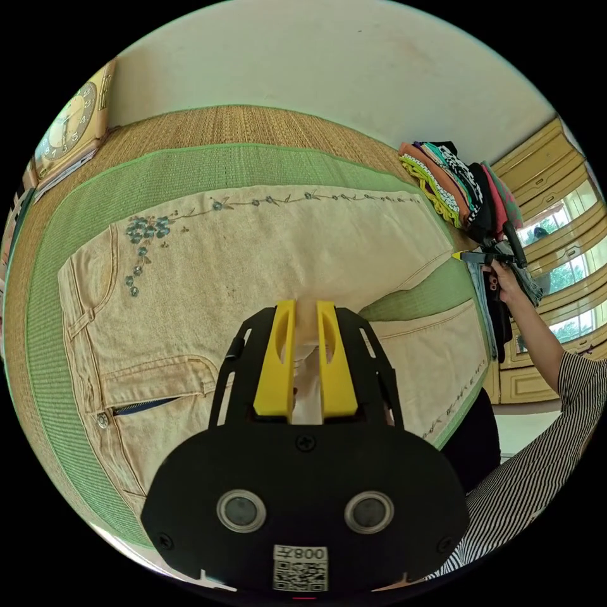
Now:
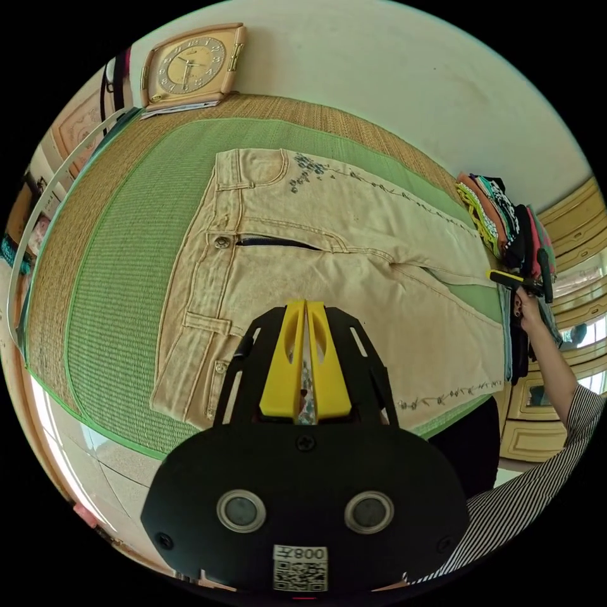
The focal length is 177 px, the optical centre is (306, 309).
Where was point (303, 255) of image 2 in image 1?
[166, 421]
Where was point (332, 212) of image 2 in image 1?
[186, 316]
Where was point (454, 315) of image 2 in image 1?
[425, 367]
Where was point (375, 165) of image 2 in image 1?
[274, 166]
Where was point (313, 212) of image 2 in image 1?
[157, 333]
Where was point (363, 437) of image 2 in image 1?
on the gripper
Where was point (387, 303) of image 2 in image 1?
hidden
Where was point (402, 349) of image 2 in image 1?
hidden
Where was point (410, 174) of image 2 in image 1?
[332, 162]
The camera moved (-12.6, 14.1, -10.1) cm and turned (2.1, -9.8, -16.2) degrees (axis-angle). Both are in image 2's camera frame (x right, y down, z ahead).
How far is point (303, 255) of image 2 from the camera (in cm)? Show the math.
In image 1: (166, 421)
Lens distortion: too large to triangulate
Estimated depth ≈ 23.0 cm
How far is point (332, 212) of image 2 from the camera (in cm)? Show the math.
In image 1: (186, 316)
Lens distortion: too large to triangulate
Estimated depth ≈ 26.0 cm
